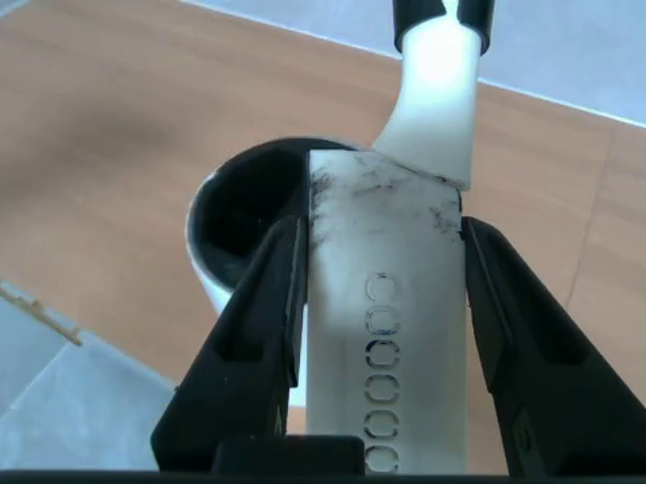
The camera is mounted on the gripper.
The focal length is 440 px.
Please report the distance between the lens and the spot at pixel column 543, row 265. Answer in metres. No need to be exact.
~0.49 m.
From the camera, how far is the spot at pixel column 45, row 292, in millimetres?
~540 mm.
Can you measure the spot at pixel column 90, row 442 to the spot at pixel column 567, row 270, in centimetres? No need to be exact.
~125 cm.
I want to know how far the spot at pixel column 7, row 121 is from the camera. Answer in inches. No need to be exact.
~30 in.
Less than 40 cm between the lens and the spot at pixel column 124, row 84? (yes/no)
No.
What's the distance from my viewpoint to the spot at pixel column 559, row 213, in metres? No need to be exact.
~0.53 m.
